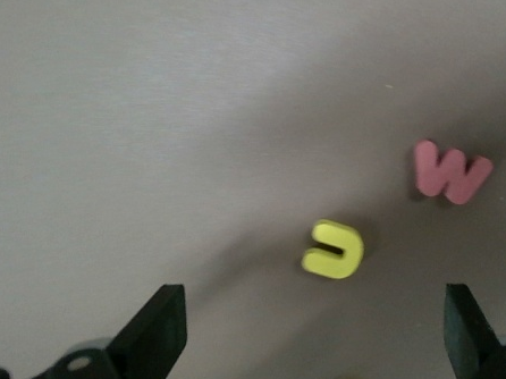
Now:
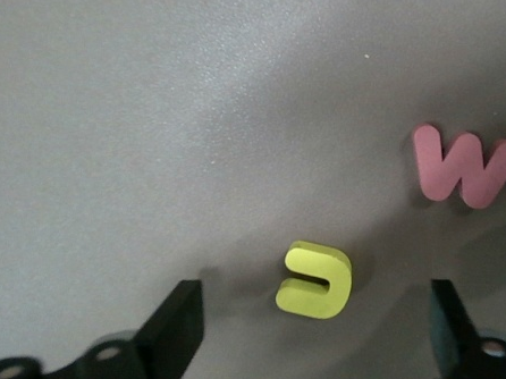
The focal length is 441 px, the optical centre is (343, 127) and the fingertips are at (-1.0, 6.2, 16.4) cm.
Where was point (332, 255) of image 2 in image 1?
[349, 231]
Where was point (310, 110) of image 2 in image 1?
[323, 122]
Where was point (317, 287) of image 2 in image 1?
[334, 255]
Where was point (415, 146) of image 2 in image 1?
[417, 156]
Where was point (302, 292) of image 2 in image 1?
[323, 257]
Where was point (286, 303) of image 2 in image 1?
[310, 266]
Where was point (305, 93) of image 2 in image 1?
[318, 109]
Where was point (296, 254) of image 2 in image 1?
[321, 229]
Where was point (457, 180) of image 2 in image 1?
[445, 183]
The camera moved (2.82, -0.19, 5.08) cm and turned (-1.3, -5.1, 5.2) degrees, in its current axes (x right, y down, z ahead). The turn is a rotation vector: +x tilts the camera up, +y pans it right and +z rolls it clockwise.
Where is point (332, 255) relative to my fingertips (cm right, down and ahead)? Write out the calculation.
In image 1: (349, 231)
Lens distortion: small
Corrected for the turn = (349, 231) rotated by (1.3, 5.1, -5.2) degrees = (397, 218)
Shift in x = 397 - 332 = 65 px
Pixels from centre = 397 - 343 = 54 px
Depth = (focal length · move right - pixels from centre · move ahead) / shift = (441 · 2.82 - 54 · 5.08) / 65 = (1243.62 - 274.32) / 65 = 969.3 / 65 = 14.9 cm
Right of the camera = (x - centre x) · depth / focal length = (332 - 343) · 14.9 / 441 = -0.4 cm
Down from the camera = (y - centre y) · depth / focal length = (255 - 127) · 14.9 / 441 = 4.3 cm
Offset = (right, down, depth) - fingertips = (-0.4, 4.3, 14.9) - (-1.0, 6.2, 16.4) = (0.6, -1.9, -1.5) cm
Between the fingers? no
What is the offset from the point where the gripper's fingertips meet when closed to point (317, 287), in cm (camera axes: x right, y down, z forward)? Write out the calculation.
In image 1: (334, 255)
Lens distortion: small
Corrected for the turn = (334, 255) rotated by (1.3, 5.1, -5.2) degrees = (384, 243)
Shift in x = 384 - 317 = 67 px
Pixels from centre = 384 - 343 = 41 px
Depth = (focal length · move right - pixels from centre · move ahead) / shift = (441 · 2.82 - 41 · 5.08) / 67 = (1243.62 - 208.28) / 67 = 1035.34 / 67 = 15.5 cm
Right of the camera = (x - centre x) · depth / focal length = (317 - 343) · 15.5 / 441 = -0.9 cm
Down from the camera = (y - centre y) · depth / focal length = (287 - 127) · 15.5 / 441 = 5.6 cm
Offset = (right, down, depth) - fingertips = (-0.9, 5.6, 15.5) - (-1.0, 6.2, 16.4) = (0.1, -0.6, -0.9) cm
Between the fingers? yes
